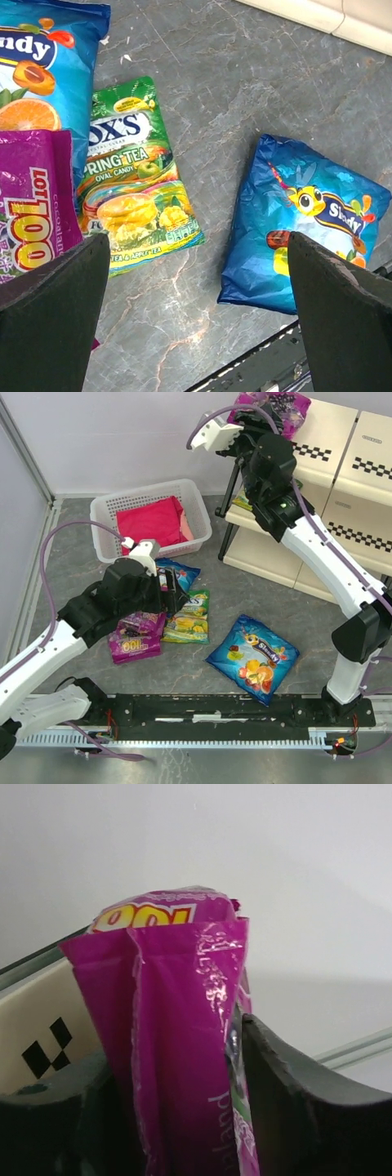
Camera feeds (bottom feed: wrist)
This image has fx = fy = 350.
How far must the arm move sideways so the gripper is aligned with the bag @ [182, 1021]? Left 0.002m
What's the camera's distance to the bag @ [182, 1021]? 0.075m
